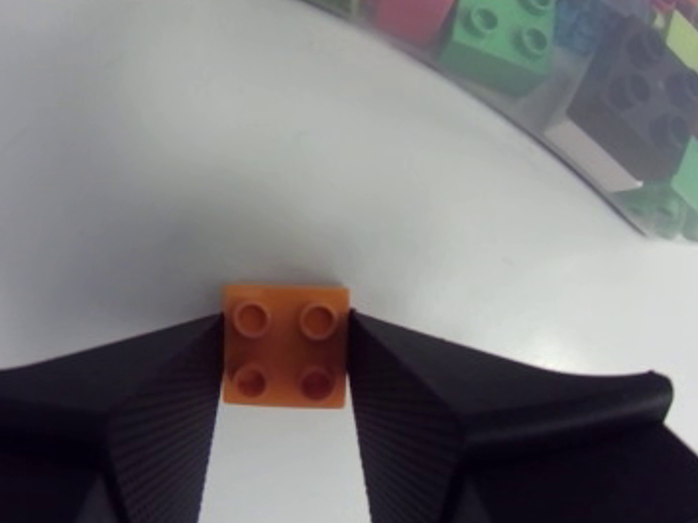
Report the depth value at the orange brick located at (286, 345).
3.9 inches
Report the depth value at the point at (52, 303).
4.8 inches
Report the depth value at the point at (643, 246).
5.4 inches
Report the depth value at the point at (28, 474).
1.4 inches
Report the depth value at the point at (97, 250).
4.9 inches
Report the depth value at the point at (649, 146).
3.6 inches
